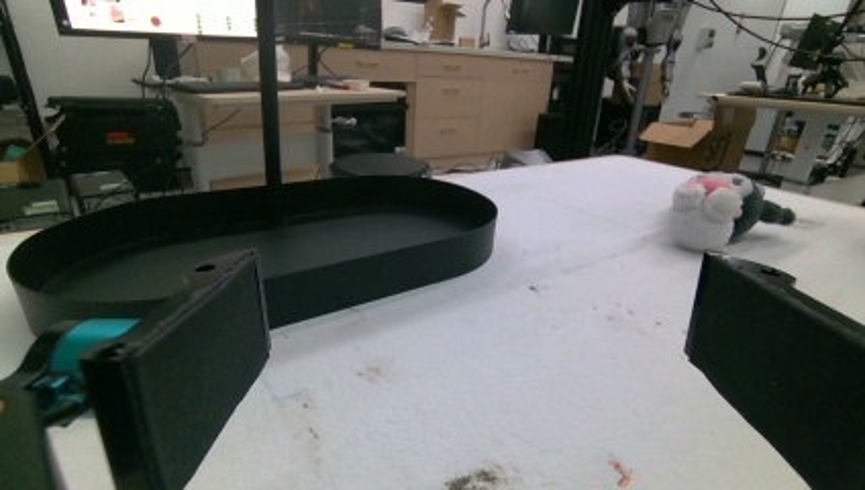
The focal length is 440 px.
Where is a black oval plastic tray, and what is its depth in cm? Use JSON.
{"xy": [358, 239], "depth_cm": 34.4}
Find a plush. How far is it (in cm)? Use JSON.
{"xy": [723, 205], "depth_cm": 33.6}
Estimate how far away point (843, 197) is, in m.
2.015
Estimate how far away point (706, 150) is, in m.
2.140
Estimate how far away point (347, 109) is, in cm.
278.7
